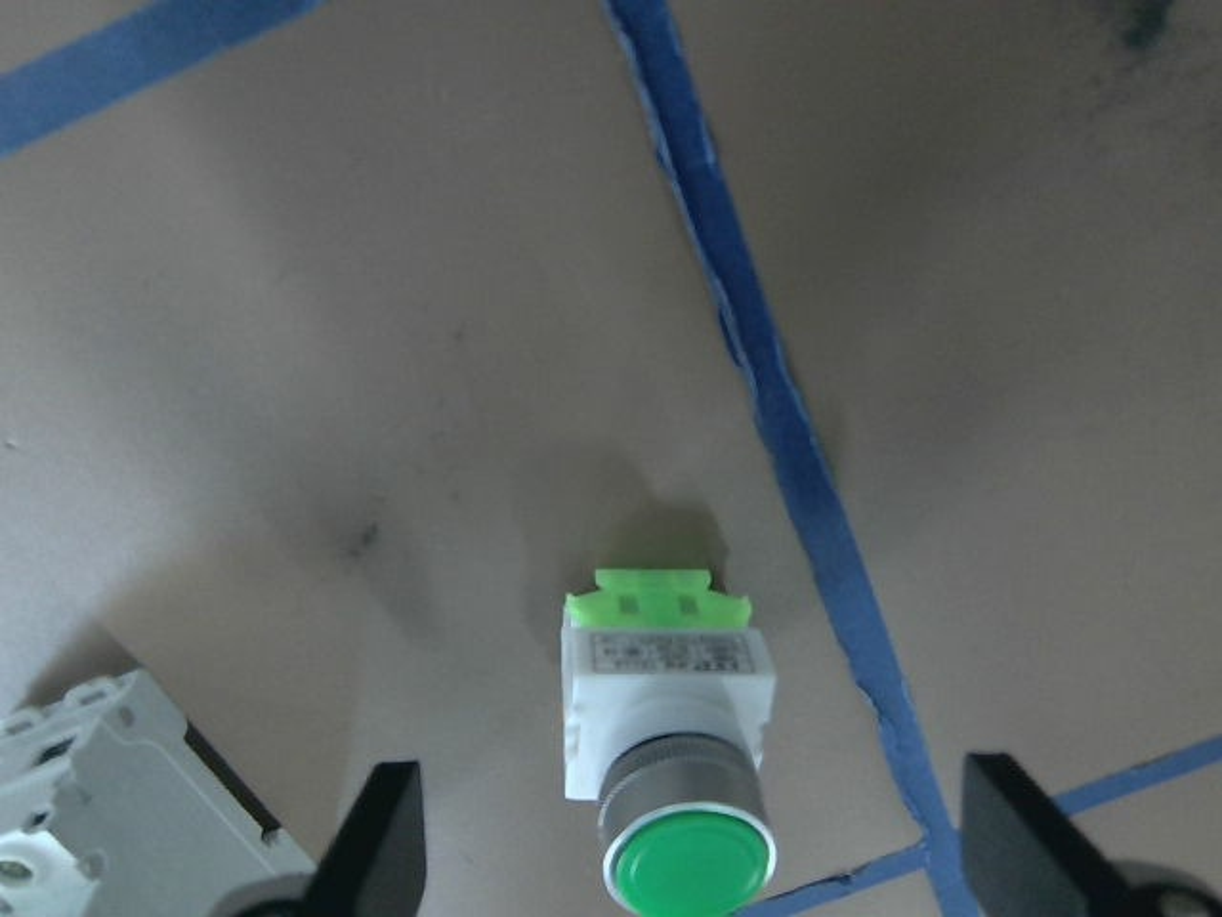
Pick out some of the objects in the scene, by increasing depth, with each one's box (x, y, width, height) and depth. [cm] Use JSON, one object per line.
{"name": "green push button switch", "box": [615, 812, 154, 105], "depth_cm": 13.5}
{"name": "white plastic electrical component", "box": [561, 613, 214, 187], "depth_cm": 15.3}
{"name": "white plastic electrical component", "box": [0, 671, 313, 246], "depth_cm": 16.2}

